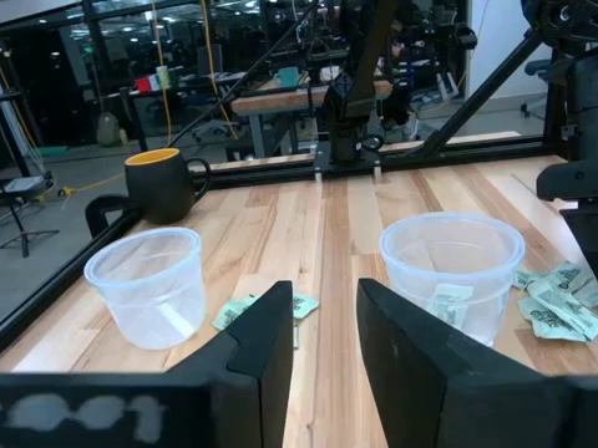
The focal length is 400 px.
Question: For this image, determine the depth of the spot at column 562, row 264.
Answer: 0.409 m

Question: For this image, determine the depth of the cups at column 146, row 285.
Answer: 0.329 m

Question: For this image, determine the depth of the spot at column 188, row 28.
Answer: 4.366 m

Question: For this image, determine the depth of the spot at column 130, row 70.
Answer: 4.550 m

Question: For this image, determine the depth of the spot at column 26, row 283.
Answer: 2.473 m

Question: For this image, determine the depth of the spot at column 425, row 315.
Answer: 0.082 m

